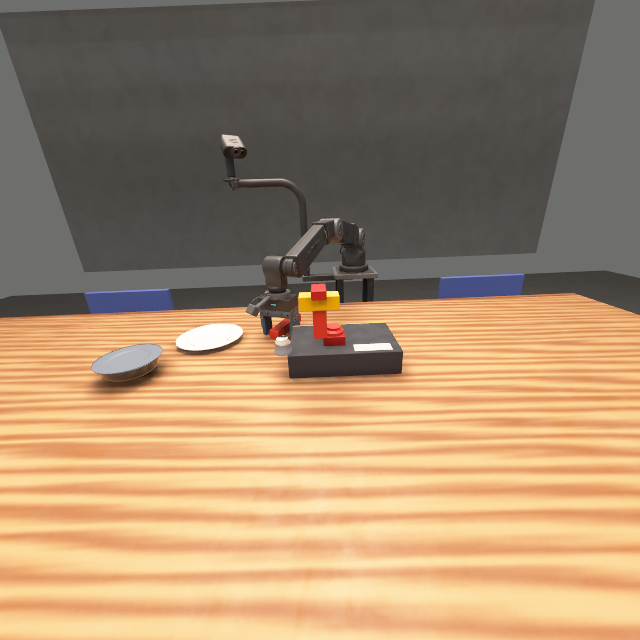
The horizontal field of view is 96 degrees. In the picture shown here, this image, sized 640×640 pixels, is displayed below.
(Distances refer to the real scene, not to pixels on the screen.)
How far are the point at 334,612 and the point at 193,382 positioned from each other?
47.3 centimetres

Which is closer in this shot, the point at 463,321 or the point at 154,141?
the point at 463,321

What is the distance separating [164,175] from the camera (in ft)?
19.308

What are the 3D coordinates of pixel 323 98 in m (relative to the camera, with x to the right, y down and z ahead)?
(0.067, -4.217, 5.460)

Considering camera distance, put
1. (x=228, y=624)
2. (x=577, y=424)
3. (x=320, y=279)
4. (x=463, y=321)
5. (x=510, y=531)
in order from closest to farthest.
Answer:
(x=228, y=624) < (x=510, y=531) < (x=577, y=424) < (x=463, y=321) < (x=320, y=279)

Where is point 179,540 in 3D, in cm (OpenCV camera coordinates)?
(-15.6, 24.5, 31.9)

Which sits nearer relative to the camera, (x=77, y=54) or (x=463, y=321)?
(x=463, y=321)

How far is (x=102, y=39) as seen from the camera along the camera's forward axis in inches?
200.04

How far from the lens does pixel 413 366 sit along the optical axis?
63.8cm

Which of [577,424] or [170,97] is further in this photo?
[170,97]

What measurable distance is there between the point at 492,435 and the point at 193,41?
7.395 meters

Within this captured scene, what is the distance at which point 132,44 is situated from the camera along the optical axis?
511.4 centimetres

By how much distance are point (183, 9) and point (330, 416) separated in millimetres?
7494

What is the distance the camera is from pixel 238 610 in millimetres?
261

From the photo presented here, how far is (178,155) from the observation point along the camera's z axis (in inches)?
226.73

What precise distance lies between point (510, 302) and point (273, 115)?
20.274 ft

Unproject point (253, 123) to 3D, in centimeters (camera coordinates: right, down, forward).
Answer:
(-129.5, -382.7, 558.5)

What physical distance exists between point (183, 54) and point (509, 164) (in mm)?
6622

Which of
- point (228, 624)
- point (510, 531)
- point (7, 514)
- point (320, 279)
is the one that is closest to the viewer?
point (228, 624)

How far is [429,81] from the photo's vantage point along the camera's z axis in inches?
212.42

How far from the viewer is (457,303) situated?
1.019 metres

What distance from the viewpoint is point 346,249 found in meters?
1.287

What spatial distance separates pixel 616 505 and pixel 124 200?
7.745 metres
